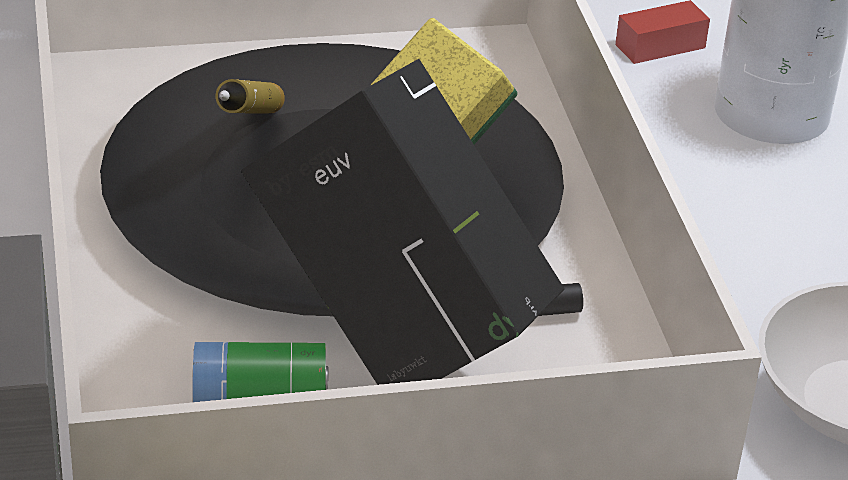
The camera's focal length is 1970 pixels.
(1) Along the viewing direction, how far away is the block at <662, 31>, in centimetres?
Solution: Approx. 118.1 centimeters
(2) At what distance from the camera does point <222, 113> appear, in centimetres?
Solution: Approx. 110.4 centimeters
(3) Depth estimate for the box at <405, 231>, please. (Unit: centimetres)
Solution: Approx. 87.7 centimeters
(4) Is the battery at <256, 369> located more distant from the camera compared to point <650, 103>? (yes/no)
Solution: No
